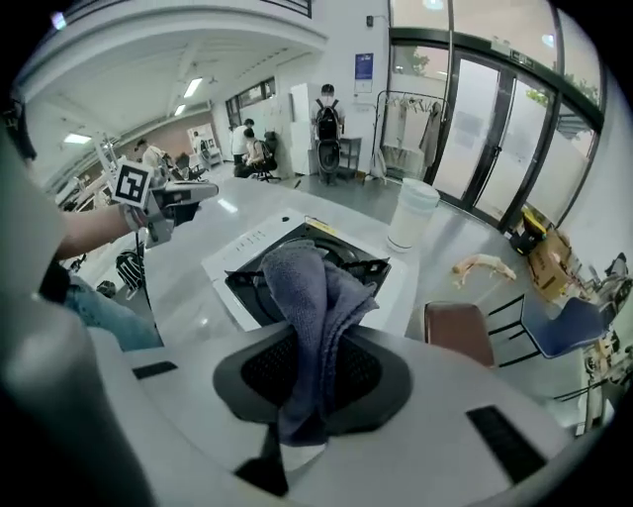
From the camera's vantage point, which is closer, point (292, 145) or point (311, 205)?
point (311, 205)

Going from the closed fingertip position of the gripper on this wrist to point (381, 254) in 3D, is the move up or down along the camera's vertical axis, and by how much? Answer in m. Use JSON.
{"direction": "up", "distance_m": 0.041}

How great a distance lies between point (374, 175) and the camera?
90.86 inches

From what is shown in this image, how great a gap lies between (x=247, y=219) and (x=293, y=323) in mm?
516

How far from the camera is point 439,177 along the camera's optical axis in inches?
74.72

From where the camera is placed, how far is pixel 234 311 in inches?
7.93

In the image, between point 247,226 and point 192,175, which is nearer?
point 247,226

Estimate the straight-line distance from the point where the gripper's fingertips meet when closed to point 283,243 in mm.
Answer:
212

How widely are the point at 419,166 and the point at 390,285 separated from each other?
109.51 inches

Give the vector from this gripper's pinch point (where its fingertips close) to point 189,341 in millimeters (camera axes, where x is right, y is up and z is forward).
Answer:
(-264, -143, 124)

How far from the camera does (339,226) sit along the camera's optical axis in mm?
474

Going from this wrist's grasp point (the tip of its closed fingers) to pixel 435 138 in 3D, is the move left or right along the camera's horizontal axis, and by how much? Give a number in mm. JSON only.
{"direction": "right", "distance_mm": 1456}

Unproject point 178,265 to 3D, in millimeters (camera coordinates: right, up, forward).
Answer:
(-436, -54, 372)

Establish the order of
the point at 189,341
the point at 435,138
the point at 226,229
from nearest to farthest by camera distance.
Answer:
the point at 189,341 → the point at 226,229 → the point at 435,138

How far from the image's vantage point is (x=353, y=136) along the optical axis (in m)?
2.131

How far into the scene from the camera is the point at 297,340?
0.090 metres

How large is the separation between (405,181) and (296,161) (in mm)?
2967

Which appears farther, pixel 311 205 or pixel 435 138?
pixel 435 138

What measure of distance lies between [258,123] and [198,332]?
472.8cm

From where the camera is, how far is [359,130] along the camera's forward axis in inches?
80.83

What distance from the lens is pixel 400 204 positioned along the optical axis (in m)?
0.324

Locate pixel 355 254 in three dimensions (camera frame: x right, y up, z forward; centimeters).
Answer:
(7.2, -1.1, 27.5)

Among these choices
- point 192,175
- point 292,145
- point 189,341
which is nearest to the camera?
point 189,341

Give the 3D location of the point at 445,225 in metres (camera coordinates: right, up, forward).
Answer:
(1.723, 0.317, 1.636)

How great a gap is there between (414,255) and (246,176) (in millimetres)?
3351

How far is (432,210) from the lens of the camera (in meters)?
0.278

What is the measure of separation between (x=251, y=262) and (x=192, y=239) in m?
0.392
